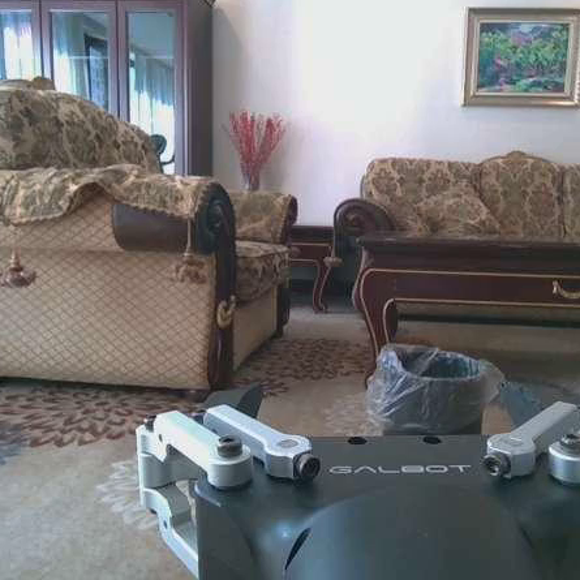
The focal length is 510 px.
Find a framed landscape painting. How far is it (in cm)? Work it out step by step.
Pixel: (523, 58)
Opposite edges: (524, 105), (526, 8)
Span in pixels = sqrt((526 - 524)**2 + (105 - 8)**2) = 97 px
Real span ~ 63.4 cm
Distance = focal length * real span / span in pixels = 510 * 63.4 / 97 = 333.3 cm
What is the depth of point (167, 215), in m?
1.315
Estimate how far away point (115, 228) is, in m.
1.339
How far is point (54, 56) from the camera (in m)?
3.346
